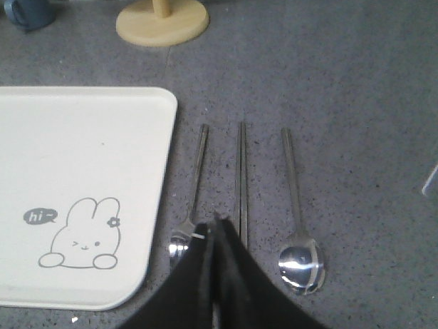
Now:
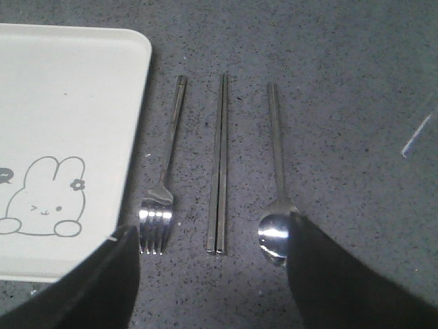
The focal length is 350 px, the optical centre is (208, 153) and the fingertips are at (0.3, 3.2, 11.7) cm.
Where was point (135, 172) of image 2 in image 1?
[164, 210]
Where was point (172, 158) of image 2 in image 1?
[197, 197]
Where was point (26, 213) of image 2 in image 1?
[68, 248]
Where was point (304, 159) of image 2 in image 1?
[319, 195]
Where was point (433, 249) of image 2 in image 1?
out of view
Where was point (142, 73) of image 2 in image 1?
[169, 124]
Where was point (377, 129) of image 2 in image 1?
[387, 166]
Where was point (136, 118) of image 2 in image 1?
[164, 163]
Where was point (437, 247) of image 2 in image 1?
out of view
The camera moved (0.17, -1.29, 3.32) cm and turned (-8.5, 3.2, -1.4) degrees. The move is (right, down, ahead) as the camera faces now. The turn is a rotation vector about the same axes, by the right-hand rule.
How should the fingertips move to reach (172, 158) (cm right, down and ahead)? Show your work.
Match in image 1: (197, 197)
Lens distortion: small
Without the rotation = (197, 197) rotated by (8.5, -3.2, 1.4) degrees = (177, 144)
Parallax in y = 144 − 158 = -14 px
Pixels from centre = 144 − 153 = -9 px
Depth = (focal length × move down − pixels from centre × move ahead) ÷ parallax = (350 × (-1.29) − (-9) × 3.32) ÷ (-14) = (-451.5 − (-29.88)) ÷ (-14) = -421.62 ÷ (-14) = 30.1 cm
Right of the camera = (x − centre x) × depth ÷ focal length = (172 − 208) × 30.1 ÷ 350 = -3.1 cm
Down from the camera = (y − centre y) × depth ÷ focal length = (158 − 153) × 30.1 ÷ 350 = 0.4 cm
Offset = (right, down, depth) − fingertips = (-3.1, 0.4, 30.1) − (0.3, 3.2, 11.7) = (-3.4, -2.8, 18.4) cm
Between the fingers? no
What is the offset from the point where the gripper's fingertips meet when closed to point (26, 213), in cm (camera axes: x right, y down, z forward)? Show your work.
Match in image 1: (68, 248)
Lens distortion: small
Without the rotation = (68, 248) rotated by (8.5, -3.2, 1.4) degrees = (47, 192)
Parallax in x = 47 − 26 = 21 px
Pixels from centre = 47 − 208 = -161 px
Depth = (focal length × move right − pixels from centre × move ahead) ÷ parallax = (350 × 0.17 − (-161) × 3.32) ÷ 21 = (59.5 − (-534.52)) ÷ 21 = 594.02 ÷ 21 = 28.3 cm
Right of the camera = (x − centre x) × depth ÷ focal length = (26 − 208) × 28.3 ÷ 350 = -14.7 cm
Down from the camera = (y − centre y) × depth ÷ focal length = (213 − 153) × 28.3 ÷ 350 = 4.9 cm
Offset = (right, down, depth) − fingertips = (-14.7, 4.9, 28.3) − (0.3, 3.2, 11.7) = (-15.0, 1.7, 16.6) cm
Between the fingers? no
